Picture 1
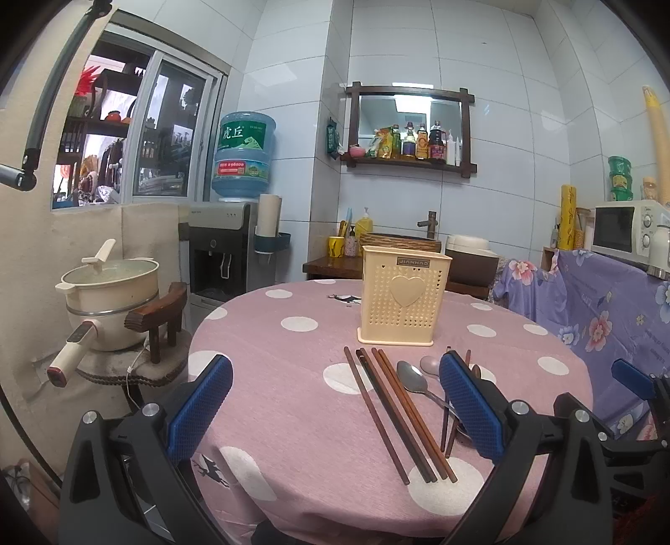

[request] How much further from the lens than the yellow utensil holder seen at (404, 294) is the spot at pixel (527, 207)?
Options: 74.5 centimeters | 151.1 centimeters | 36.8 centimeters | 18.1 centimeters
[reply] 74.5 centimeters
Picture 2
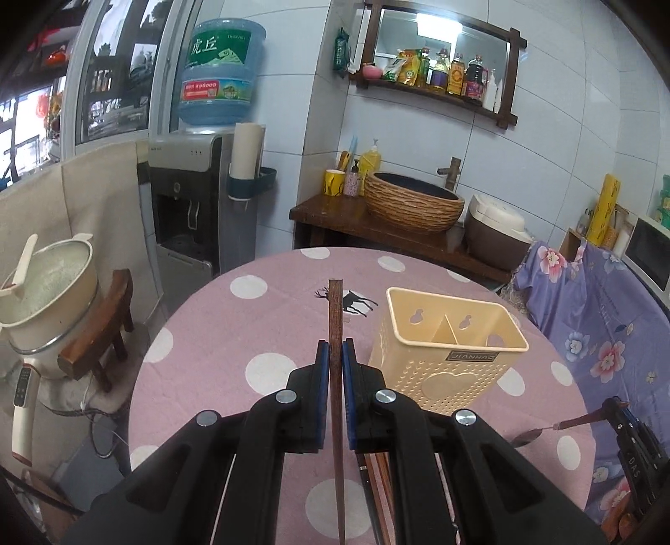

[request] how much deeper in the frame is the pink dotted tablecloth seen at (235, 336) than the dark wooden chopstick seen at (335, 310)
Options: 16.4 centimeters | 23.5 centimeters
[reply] 23.5 centimeters
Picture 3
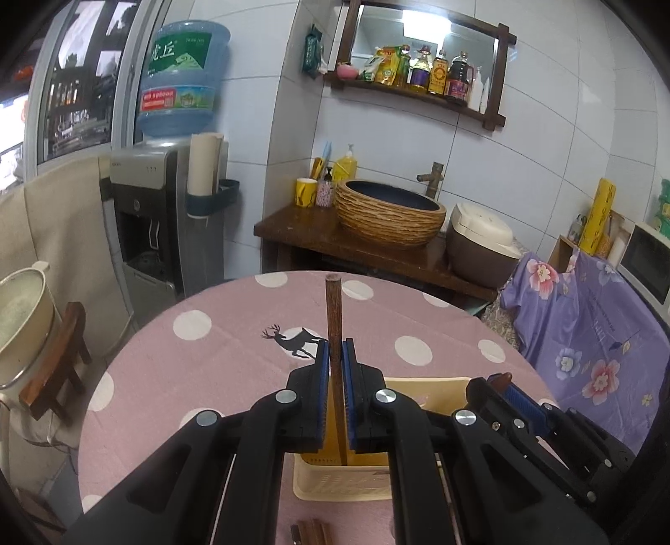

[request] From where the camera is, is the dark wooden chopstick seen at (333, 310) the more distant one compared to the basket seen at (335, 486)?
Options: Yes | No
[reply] No
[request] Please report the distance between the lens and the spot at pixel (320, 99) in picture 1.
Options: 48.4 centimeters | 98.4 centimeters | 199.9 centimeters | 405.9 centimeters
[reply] 98.4 centimeters
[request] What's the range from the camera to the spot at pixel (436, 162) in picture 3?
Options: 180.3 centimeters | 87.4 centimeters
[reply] 87.4 centimeters
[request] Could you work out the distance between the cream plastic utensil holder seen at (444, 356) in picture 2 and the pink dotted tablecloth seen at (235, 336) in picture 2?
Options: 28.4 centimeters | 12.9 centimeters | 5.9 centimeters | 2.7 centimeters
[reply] 28.4 centimeters
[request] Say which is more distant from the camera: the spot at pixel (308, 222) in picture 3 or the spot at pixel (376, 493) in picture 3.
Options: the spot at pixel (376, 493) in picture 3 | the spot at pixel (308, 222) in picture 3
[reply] the spot at pixel (308, 222) in picture 3
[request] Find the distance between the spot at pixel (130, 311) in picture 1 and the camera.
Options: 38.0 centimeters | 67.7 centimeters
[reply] 38.0 centimeters
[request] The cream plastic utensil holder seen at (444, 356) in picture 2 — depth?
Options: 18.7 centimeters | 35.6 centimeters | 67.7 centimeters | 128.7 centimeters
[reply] 18.7 centimeters
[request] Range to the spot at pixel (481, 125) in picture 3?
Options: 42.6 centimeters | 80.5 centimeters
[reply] 80.5 centimeters
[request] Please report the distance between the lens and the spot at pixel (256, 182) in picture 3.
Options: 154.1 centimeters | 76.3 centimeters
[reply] 76.3 centimeters
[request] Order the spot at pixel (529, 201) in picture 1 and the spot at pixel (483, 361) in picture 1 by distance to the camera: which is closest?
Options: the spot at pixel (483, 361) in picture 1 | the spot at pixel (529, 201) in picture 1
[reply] the spot at pixel (483, 361) in picture 1
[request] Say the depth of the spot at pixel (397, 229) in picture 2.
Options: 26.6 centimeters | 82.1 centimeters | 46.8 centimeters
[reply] 82.1 centimeters
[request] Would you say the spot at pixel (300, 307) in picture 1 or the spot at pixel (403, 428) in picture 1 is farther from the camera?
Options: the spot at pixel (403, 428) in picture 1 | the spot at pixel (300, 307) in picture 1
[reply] the spot at pixel (300, 307) in picture 1
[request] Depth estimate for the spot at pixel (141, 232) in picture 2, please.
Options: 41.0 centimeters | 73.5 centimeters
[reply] 73.5 centimeters
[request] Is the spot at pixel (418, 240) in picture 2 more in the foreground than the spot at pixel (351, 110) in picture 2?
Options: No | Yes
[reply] Yes
